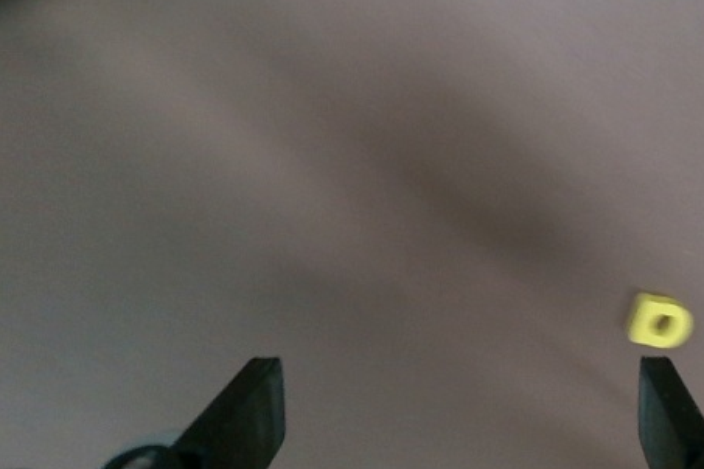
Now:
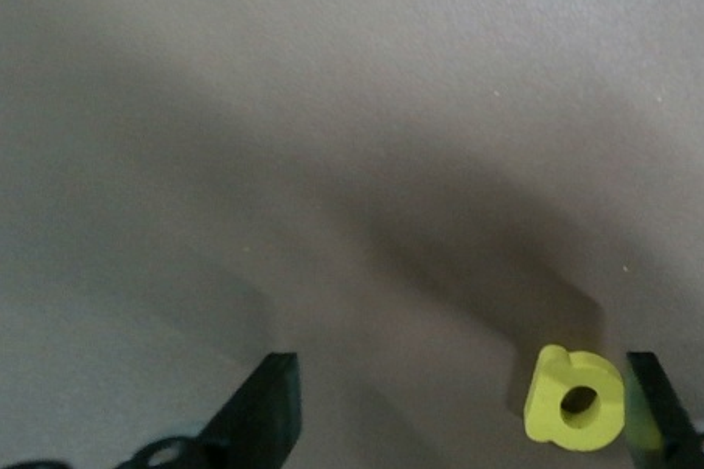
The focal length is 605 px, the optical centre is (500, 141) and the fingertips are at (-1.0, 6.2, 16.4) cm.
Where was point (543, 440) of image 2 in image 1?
[639, 341]
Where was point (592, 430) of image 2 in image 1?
[670, 338]
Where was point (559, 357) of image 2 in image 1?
[649, 298]
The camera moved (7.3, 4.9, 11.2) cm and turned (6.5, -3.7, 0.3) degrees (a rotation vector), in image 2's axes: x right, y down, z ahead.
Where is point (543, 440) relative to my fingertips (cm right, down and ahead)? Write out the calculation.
Match in image 1: (639, 341)
Lens distortion: small
Corrected for the turn = (639, 341) rotated by (-6.5, 3.7, -0.3) degrees = (690, 424)
Disparity in x = 690 - 543 = 147 px
Pixels from centre = 690 - 500 = 190 px
Depth = (focal length * move right - pixels from centre * move ahead) / disparity = (605 * 7.3 - 190 * 11.2) / 147 = (4416.5 - 2128) / 147 = 2288.5 / 147 = 15.6 cm
Right of the camera = (x - centre x) * depth / focal length = (543 - 500) * 15.6 / 605 = 1.1 cm
Down from the camera = (y - centre y) * depth / focal length = (440 - 141) * 15.6 / 605 = 7.7 cm
From the fingertips = (right, down, depth) - fingertips = (1.1, 7.7, 15.6) - (-1.0, 6.2, 16.4) = (2.1, 1.5, -0.8) cm
Would closing now pinch that exact spot? maybe
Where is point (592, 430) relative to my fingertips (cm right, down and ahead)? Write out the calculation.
Match in image 1: (670, 338)
Lens distortion: small
Corrected for the turn = (670, 338) rotated by (-6.5, 3.7, -0.3) degrees = (723, 421)
Disparity in x = 723 - 592 = 131 px
Pixels from centre = 723 - 500 = 223 px
Depth = (focal length * move right - pixels from centre * move ahead) / disparity = (605 * 7.3 - 223 * 11.2) / 131 = (4416.5 - 2497.6) / 131 = 1918.9 / 131 = 14.6 cm
Right of the camera = (x - centre x) * depth / focal length = (592 - 500) * 14.6 / 605 = 2.2 cm
Down from the camera = (y - centre y) * depth / focal length = (430 - 141) * 14.6 / 605 = 7.0 cm
From the fingertips = (right, down, depth) - fingertips = (2.2, 7.0, 14.6) - (-1.0, 6.2, 16.4) = (3.2, 0.8, -1.8) cm
Would closing now pinch that exact spot? maybe
